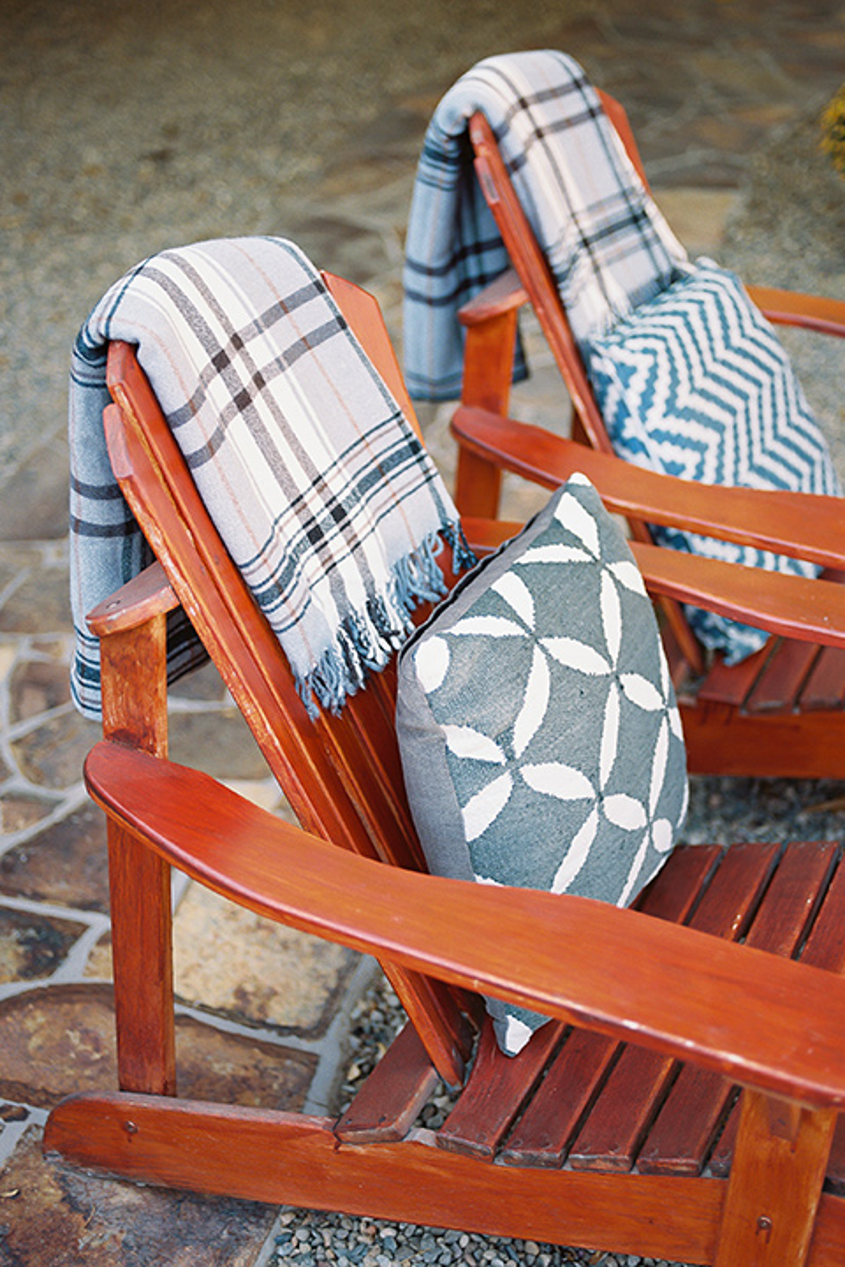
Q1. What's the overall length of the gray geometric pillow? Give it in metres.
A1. 0.49

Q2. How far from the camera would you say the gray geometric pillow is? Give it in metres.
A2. 1.65

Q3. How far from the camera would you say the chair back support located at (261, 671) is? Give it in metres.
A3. 1.64

